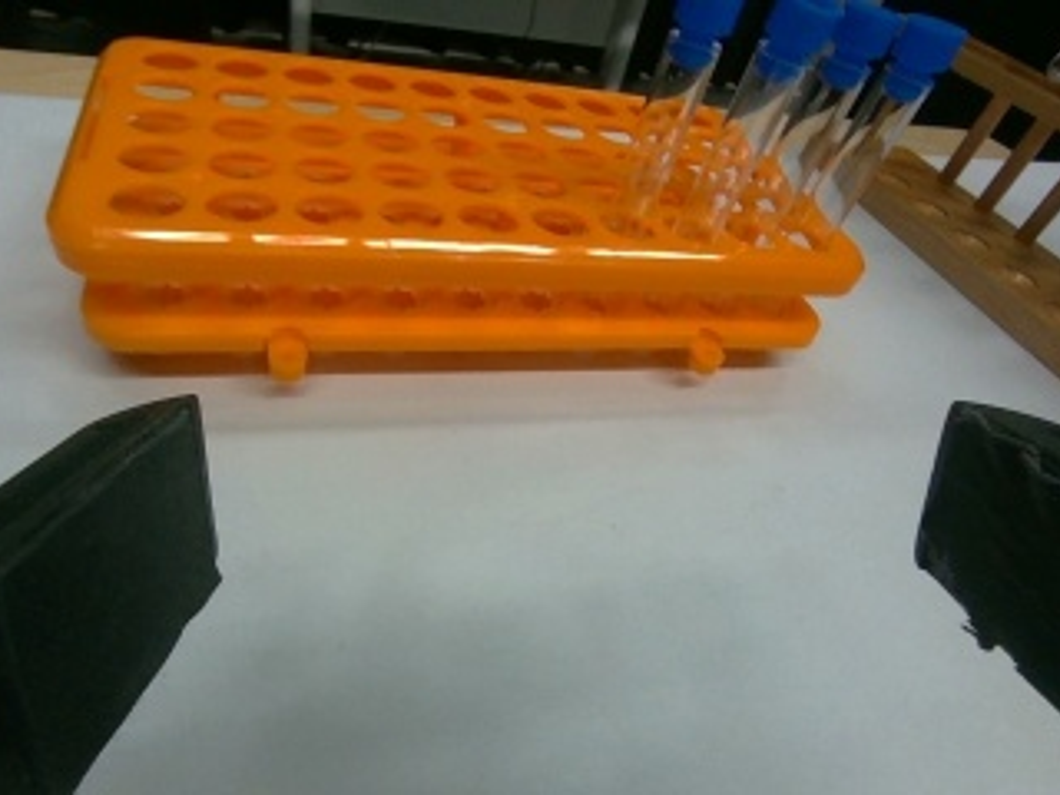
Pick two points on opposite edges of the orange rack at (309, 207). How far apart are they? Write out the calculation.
Actual span: about 23.8 cm
Edge pixels: (57, 190), (854, 282)
Apparent span = sqrt((854 - 57)^2 + (282 - 190)^2) = 802 px
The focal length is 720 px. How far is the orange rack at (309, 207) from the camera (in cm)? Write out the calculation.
Distance from the camera = focal length * actual span / apparent span = 720 * 23.8 / 802 = 21.4 cm
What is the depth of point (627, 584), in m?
0.187
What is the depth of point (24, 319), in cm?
21.0
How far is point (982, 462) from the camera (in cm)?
7.6
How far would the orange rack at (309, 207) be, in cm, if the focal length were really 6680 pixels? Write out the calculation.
Distance from the camera = focal length * actual span / apparent span = 6680 * 23.8 / 802 = 198.2 cm
